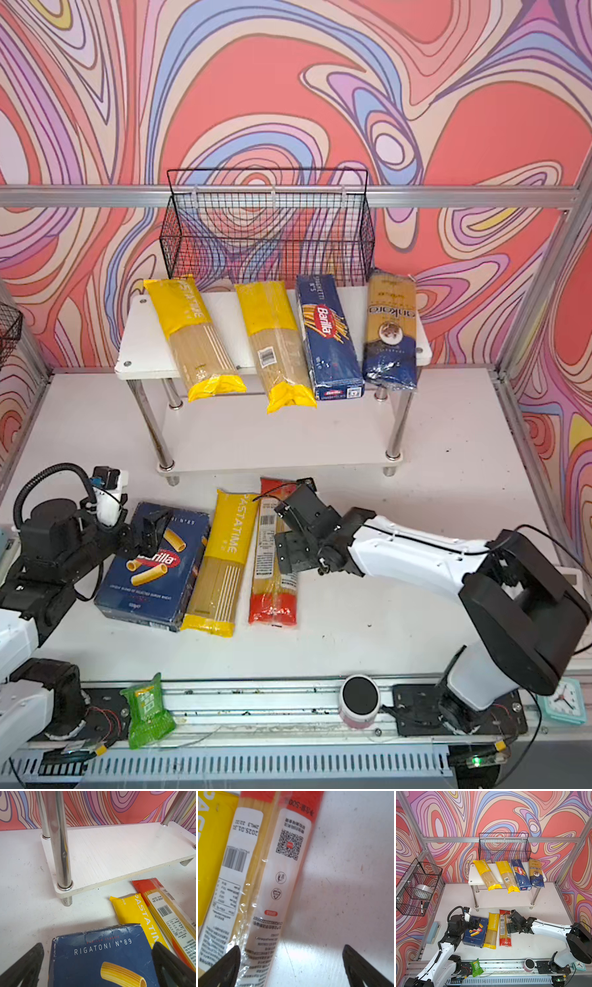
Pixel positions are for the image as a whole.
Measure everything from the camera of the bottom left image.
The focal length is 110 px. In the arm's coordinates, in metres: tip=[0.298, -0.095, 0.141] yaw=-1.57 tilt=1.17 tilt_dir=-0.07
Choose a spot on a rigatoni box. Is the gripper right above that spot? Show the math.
Rigatoni box: at (100, 960)
Spot straight below the gripper: (88, 962)
Error right in the picture ≈ 0.017 m
Error up in the picture ≈ 0.003 m
Picture right, in the arm's axes = (cos(yaw), sin(yaw)) = (cos(-1.57), sin(-1.57)) = (0.001, -1.000)
Picture up, in the arm's axes = (-sin(yaw), cos(yaw)) = (1.000, 0.001)
Move = error right * picture right + error up * picture up = 0.017 * (0.001, -1.000) + 0.003 * (1.000, 0.001) = (0.003, -0.017) m
Target = tip + move = (0.298, -0.095) + (0.003, -0.017) = (0.301, -0.112) m
Length of the move = sqrt(0.003^2 + (-0.017)^2) = 0.017 m
Lined up (within 0.02 m)? 0.017 < 0.02, so yes
